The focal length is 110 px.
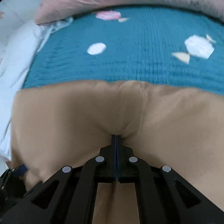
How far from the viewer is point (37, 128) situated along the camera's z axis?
147 mm

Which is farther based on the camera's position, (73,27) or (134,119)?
(73,27)

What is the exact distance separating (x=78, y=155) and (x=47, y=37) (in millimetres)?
470

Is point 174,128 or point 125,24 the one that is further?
point 125,24

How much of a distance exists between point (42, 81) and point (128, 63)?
0.740ft

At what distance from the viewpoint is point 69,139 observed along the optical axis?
129 millimetres

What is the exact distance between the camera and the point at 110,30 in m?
0.212

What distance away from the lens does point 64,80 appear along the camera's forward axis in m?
0.211

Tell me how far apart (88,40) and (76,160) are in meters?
0.262

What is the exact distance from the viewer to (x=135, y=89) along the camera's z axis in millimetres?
124

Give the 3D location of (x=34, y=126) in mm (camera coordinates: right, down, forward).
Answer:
(-135, 25, 150)

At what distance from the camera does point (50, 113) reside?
5.70 inches

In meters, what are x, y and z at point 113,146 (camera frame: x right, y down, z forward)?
(0.001, 0.032, 0.096)

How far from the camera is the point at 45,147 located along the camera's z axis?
0.136m

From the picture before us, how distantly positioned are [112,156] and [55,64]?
0.882 ft

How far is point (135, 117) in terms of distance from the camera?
0.118 m

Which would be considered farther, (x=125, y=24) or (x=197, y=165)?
(x=125, y=24)

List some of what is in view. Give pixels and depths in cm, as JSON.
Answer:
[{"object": "tan garment", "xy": [175, 121], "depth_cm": 10.6}]
